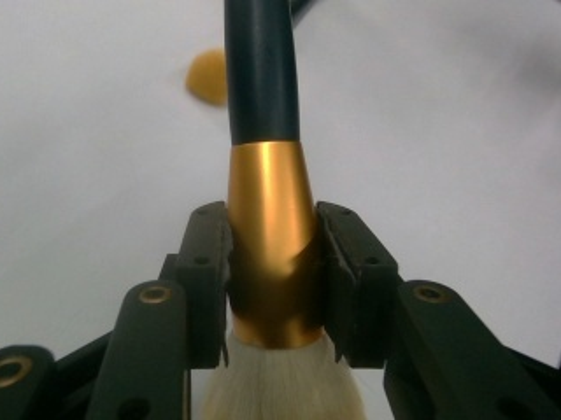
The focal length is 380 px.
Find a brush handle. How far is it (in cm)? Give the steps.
Pixel: (258, 41)
Edge pixels: (227, 72), (295, 69)
Apparent size = sqrt((295 - 227)^2 + (72 - 69)^2) = 68 px
Real size ≈ 1.3 cm
Depth = focal length * real size / apparent size = 380 * 1.3 / 68 = 7.3 cm
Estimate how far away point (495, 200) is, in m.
0.25
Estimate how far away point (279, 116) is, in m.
0.07
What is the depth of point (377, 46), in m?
0.30
